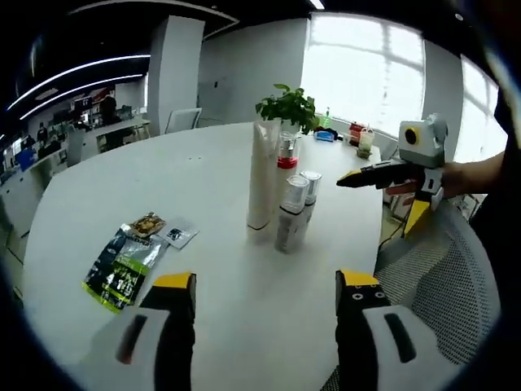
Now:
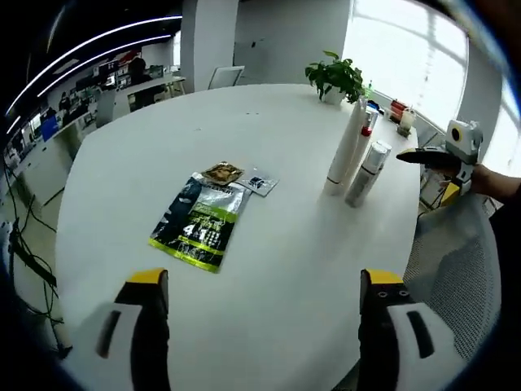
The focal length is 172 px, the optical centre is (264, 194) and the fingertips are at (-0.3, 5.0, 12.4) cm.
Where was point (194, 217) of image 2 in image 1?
[115, 268]
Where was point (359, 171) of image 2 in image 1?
[280, 212]
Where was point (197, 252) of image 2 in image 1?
[115, 300]
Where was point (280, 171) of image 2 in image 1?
[203, 221]
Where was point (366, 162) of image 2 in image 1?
[285, 200]
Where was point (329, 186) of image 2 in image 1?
[252, 234]
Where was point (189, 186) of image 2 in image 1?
[117, 237]
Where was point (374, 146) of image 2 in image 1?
[294, 179]
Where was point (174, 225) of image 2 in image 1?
[101, 273]
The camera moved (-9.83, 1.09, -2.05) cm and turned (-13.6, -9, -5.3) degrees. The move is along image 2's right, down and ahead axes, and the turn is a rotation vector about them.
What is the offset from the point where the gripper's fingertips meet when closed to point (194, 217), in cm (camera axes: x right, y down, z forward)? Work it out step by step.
In image 1: (115, 268)
Lens distortion: too large to triangulate
Estimated depth ≈ 24.3 cm
Right of the camera ≈ -10.5 cm
Down from the camera ≈ 3.5 cm
From the fingertips = (right, down, depth) - fingertips = (-10.5, 3.5, 24.3) - (-0.3, 5.0, 12.4) = (-10.2, -1.5, 11.9) cm
Between the fingers? no
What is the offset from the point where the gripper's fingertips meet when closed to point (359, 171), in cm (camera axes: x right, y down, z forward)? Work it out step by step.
In image 1: (280, 212)
Lens distortion: too large to triangulate
Estimated depth ≈ 25.1 cm
Right of the camera ≈ 15.7 cm
Down from the camera ≈ -3.8 cm
From the fingertips = (right, down, depth) - fingertips = (15.7, -3.8, 25.1) - (-0.3, 5.0, 12.4) = (16.0, -8.8, 12.7) cm
Between the fingers? no
